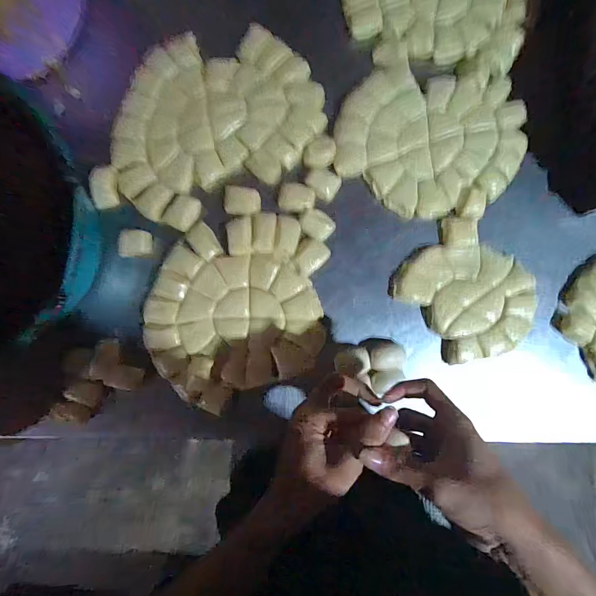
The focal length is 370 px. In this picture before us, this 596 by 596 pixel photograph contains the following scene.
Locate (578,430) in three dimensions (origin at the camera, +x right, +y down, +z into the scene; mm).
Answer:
(406, 192, 531)

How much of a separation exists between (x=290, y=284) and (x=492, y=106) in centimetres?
33.4

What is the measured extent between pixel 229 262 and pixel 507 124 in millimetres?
384

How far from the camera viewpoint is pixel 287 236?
0.452m

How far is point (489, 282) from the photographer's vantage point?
1.505ft

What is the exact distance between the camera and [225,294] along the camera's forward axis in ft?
1.455

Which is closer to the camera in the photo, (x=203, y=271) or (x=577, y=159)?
(x=203, y=271)

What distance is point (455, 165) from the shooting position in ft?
1.501

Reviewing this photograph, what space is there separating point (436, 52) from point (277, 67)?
0.662 ft

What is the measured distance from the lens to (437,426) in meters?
0.330

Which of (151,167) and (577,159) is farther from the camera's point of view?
(577,159)

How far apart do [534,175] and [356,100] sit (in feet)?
0.815

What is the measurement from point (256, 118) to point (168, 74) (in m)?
0.118

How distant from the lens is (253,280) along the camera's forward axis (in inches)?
17.63

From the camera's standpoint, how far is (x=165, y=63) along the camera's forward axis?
44.6cm

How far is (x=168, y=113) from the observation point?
17.38 inches

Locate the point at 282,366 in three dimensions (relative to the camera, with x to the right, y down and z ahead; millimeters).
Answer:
(-20, 84, 452)

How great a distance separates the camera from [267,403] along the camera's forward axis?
17.95 inches

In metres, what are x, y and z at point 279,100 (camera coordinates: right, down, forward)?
(-0.023, -0.243, 0.451)

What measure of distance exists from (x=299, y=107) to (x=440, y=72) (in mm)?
185
